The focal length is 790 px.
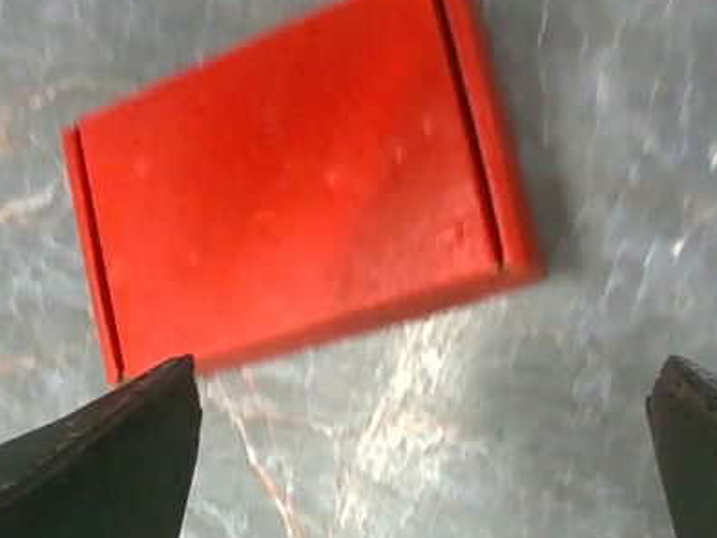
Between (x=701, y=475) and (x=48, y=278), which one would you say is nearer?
(x=701, y=475)

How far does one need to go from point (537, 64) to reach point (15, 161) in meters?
0.19

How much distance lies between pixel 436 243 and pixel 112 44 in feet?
0.49

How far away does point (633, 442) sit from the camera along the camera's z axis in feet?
0.62

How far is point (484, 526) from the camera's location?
207 millimetres

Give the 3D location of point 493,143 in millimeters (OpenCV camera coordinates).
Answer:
(32, -30, 186)

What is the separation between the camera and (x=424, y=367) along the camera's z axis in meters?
0.22

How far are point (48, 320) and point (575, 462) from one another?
187mm

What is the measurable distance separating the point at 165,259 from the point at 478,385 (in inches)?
3.72

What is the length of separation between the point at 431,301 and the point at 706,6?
10.1 centimetres

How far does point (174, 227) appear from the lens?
227 millimetres

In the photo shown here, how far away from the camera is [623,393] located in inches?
7.57

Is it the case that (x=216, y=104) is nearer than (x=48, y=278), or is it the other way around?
(x=216, y=104)

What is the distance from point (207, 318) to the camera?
220mm

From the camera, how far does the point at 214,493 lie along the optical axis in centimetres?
24.7

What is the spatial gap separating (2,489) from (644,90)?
0.551 ft

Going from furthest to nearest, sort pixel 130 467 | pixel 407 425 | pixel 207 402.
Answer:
pixel 207 402
pixel 407 425
pixel 130 467

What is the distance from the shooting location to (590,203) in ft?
0.65

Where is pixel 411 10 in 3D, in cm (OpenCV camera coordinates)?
(1.4, -6.5, 19.8)

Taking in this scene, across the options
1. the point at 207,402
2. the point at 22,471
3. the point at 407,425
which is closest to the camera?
the point at 22,471

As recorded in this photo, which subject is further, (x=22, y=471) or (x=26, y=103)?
(x=26, y=103)

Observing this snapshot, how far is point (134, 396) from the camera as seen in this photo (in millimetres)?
123

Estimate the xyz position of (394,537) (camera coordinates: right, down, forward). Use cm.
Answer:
(1.1, 7.5, 21.9)
